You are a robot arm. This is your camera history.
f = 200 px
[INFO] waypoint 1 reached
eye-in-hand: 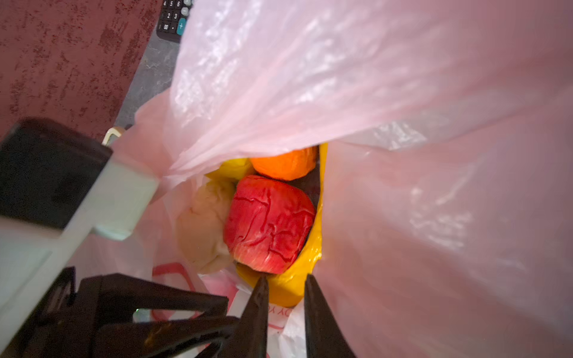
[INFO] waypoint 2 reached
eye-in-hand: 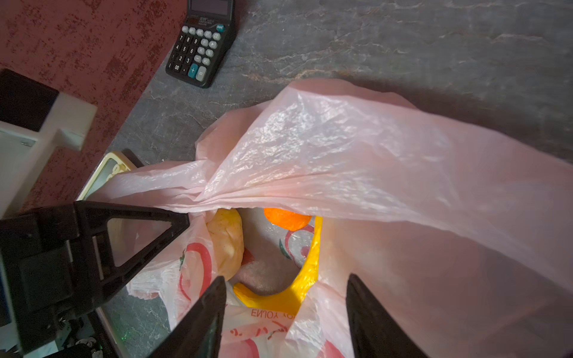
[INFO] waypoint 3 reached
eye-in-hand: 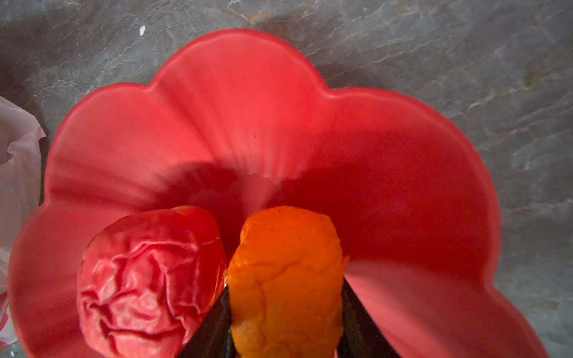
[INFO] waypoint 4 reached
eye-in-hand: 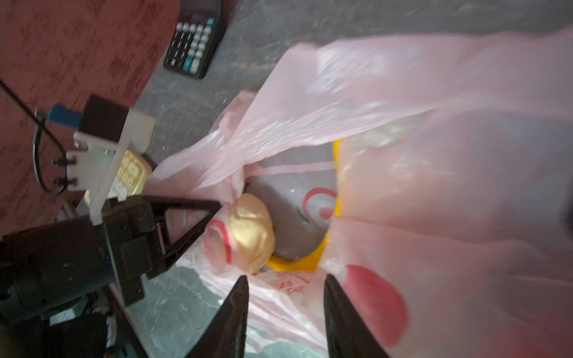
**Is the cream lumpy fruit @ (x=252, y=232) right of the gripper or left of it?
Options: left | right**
left

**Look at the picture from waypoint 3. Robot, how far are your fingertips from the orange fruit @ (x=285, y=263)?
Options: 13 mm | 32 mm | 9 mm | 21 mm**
32 mm

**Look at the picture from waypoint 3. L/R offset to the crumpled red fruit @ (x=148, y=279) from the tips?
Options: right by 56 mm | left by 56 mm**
left by 56 mm

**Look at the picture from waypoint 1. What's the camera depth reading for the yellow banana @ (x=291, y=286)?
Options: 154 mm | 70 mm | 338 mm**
154 mm

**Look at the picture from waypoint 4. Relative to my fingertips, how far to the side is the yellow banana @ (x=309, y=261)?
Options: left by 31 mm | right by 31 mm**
right by 31 mm

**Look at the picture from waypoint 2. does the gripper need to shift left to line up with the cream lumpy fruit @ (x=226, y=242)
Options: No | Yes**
Yes

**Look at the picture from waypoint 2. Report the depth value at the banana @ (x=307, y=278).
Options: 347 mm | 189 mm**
189 mm

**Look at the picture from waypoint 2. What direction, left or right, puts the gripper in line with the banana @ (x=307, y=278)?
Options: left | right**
right

